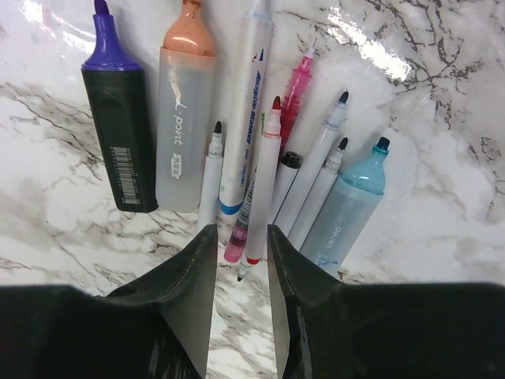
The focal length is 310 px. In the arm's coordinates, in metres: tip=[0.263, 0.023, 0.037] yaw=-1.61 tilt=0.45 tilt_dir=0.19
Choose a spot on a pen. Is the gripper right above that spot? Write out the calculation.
Pen: pixel (209, 200)
Where the gripper would land: (245, 220)
Offset right in the image: about -0.019 m
Offset up in the image: about 0.008 m
Image right, in the arm's axes = (cos(yaw), sin(yaw)) = (cos(-1.61), sin(-1.61)) = (-0.039, -0.999)
Image up, in the arm's axes = (-sin(yaw), cos(yaw)) = (0.999, -0.039)
Move = offset right * image right + offset up * image up = -0.019 * (-0.039, -0.999) + 0.008 * (0.999, -0.039) = (0.009, 0.019) m
Goal = tip + move = (0.263, 0.023) + (0.009, 0.019) = (0.272, 0.042) m
Distance to move = sqrt(0.009^2 + 0.019^2) = 0.021 m
Lined up (within 0.02 m)? 0.021 >= 0.02, so no
